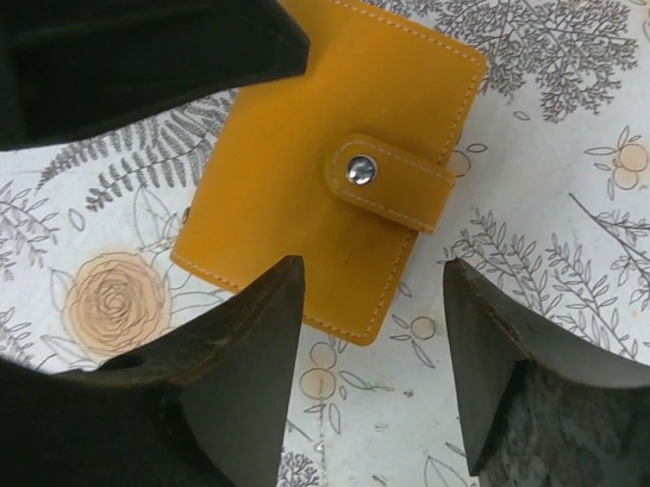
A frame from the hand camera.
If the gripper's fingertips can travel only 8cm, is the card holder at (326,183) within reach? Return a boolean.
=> true
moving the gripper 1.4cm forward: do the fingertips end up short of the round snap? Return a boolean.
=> true
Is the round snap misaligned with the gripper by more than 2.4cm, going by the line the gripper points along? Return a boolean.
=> false
